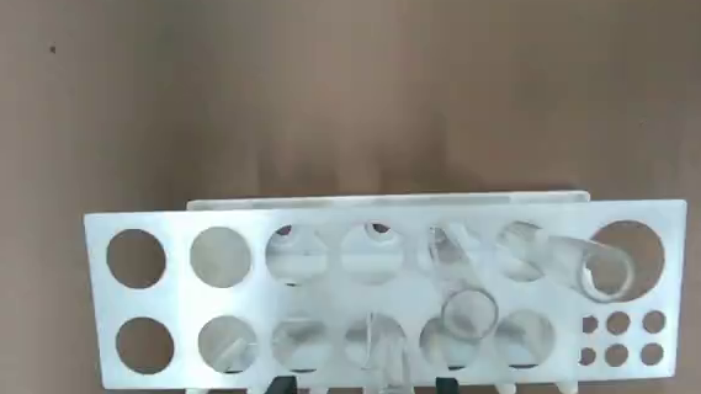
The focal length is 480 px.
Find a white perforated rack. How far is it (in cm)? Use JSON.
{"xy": [334, 278], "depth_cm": 17.7}
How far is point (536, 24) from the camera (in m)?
0.25
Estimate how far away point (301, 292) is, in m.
0.18
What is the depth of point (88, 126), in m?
0.26
